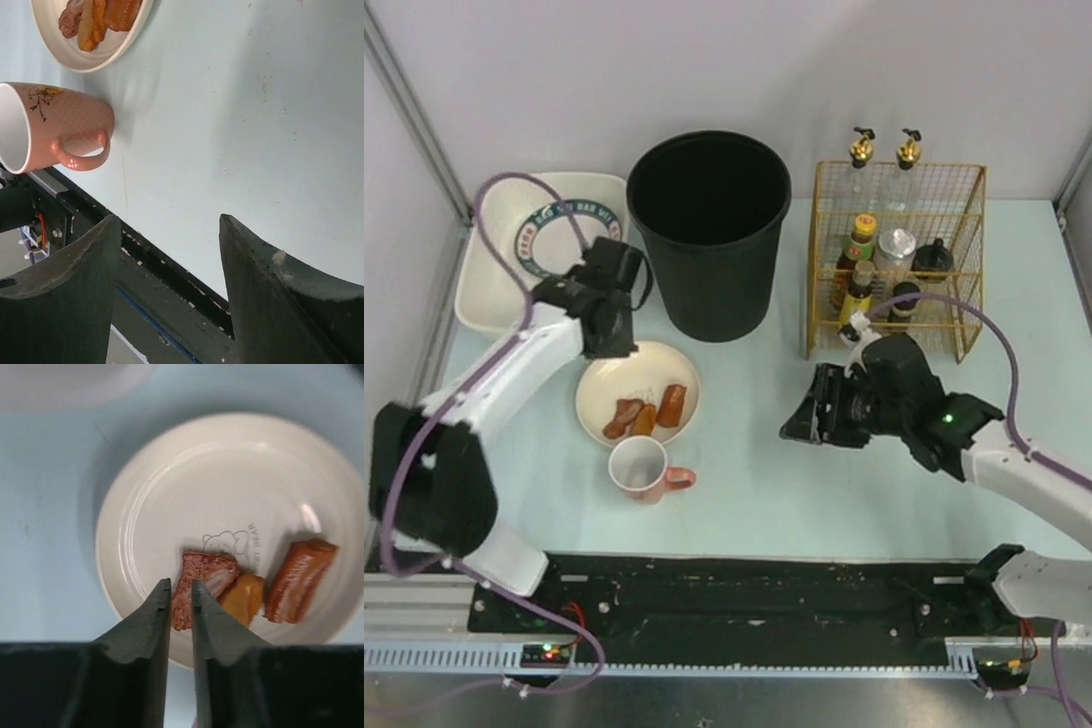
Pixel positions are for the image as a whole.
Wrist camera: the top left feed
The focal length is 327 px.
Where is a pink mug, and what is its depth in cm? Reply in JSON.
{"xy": [48, 125], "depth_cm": 28.0}
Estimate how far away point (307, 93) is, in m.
0.22
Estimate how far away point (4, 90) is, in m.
0.29
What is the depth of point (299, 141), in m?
0.23
